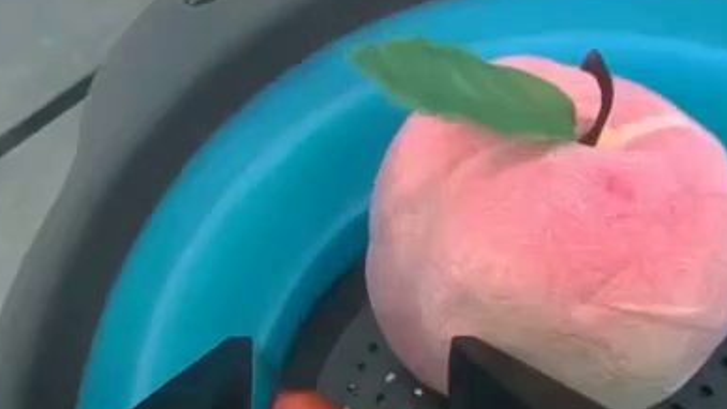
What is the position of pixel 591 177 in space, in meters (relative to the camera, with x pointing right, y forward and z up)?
(0.036, 0.102, 0.004)

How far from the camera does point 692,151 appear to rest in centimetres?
10.6

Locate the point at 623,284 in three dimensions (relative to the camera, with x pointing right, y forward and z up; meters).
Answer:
(0.040, 0.096, -0.012)

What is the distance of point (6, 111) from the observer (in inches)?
67.57

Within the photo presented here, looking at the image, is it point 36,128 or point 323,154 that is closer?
point 323,154

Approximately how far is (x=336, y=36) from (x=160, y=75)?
0.128ft

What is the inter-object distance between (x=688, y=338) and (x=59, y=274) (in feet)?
0.355

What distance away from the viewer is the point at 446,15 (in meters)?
0.138

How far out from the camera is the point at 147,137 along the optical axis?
0.119 metres

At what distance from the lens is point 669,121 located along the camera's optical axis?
0.358ft

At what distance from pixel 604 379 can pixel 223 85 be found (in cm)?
9.1

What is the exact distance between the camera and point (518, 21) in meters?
0.137

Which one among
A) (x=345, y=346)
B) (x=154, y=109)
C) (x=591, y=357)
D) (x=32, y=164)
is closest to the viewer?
(x=591, y=357)

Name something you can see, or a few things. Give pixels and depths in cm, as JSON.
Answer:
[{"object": "big pink peach", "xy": [564, 252], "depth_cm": 9.8}]

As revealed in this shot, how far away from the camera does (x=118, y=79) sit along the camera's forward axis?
0.415 ft

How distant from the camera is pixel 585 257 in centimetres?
9.7

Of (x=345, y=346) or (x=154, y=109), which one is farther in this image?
(x=345, y=346)

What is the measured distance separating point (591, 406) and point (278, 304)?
80 millimetres
